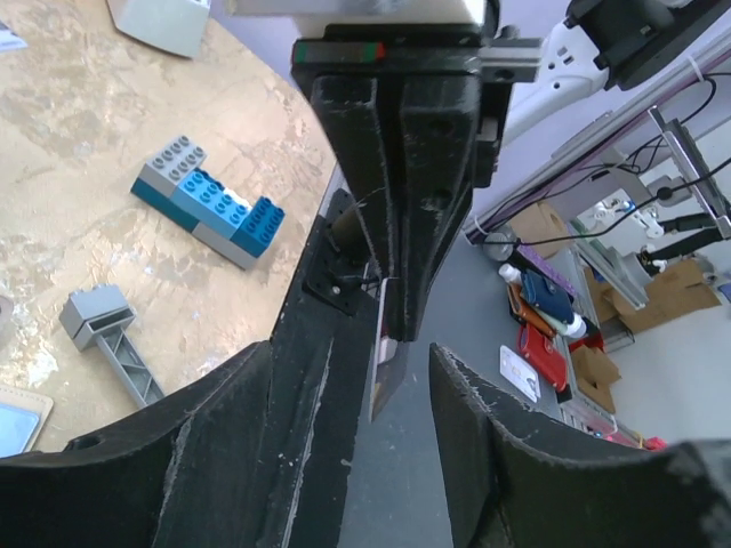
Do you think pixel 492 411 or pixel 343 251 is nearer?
pixel 492 411

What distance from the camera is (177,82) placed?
1.715 feet

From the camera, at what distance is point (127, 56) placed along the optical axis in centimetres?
48.8

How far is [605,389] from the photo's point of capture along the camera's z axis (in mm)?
2583

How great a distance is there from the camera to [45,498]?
0.149 ft

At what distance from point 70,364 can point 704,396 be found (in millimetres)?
2697

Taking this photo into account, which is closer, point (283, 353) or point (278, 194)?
point (283, 353)

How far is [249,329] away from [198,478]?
1.133 ft

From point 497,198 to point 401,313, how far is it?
678mm

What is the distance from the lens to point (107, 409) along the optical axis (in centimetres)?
30.3

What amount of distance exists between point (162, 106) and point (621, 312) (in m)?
2.688

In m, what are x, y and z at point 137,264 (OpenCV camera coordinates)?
(-0.198, -0.011, 0.373)

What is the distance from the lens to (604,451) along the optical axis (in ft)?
0.203

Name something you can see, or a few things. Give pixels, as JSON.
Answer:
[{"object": "thin credit card", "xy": [386, 372]}]

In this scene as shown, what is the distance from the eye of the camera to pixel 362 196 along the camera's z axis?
6.79 inches

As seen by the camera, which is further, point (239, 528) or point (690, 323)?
point (690, 323)

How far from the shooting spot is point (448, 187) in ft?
0.520

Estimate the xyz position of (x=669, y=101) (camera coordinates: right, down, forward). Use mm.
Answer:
(432, -257, 640)
